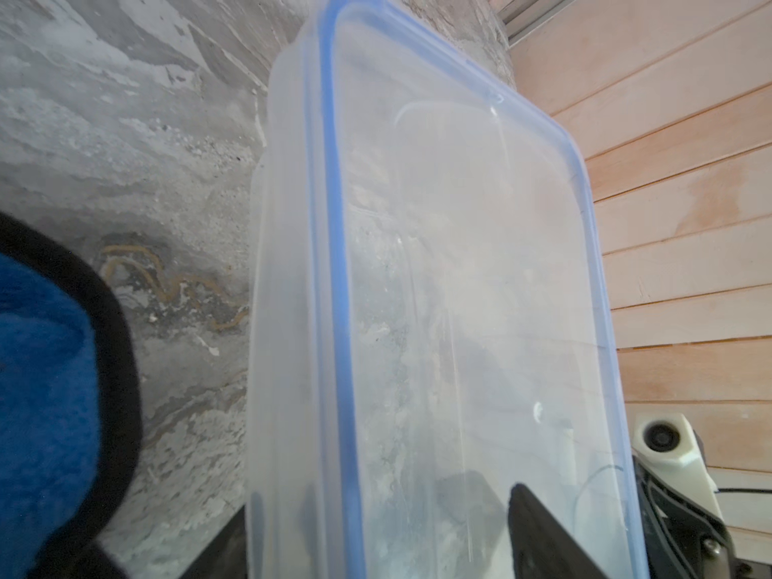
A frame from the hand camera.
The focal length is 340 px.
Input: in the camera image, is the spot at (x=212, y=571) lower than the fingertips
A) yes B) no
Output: A
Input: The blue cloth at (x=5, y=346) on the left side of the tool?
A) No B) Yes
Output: B
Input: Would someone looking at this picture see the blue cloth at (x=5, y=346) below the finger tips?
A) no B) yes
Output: A
